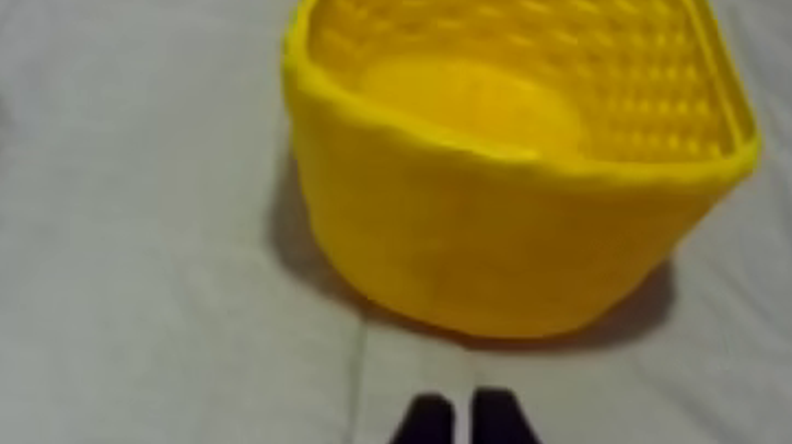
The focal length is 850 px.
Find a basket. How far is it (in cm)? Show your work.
Location: (504, 226)
Edge pixels: (286, 37), (720, 200)
Size in the image = √((720 - 286)² + (200 - 37)²) = 464 px
True size ≈ 16.2 cm
Distance = focal length × true size / size in the image = 850 × 16.2 / 464 = 29.7 cm
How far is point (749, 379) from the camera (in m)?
0.366
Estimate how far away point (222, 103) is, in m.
0.411
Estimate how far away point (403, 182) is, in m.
0.279
